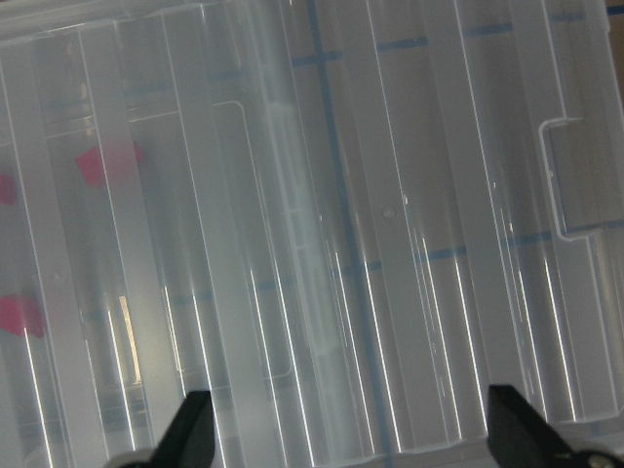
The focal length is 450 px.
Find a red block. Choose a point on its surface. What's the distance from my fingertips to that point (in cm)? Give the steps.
Where the fingertips would meet: pixel (347, 397), depth ≈ 16.0 cm
Red block: pixel (20, 314), depth ≈ 50.2 cm
Ahead = object depth − fingertip depth = 50.2 − 16.0 = 34.2 cm
Right of the fingertips ≈ -33.7 cm
Down from the fingertips ≈ 3.2 cm
Total distance = √(ahead² + right² + down²) = √(34.2² + (-33.7)² + 3.2²) = 48.1 cm
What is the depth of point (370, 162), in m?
0.51
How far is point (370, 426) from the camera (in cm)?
50.9
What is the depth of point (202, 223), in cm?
50.3
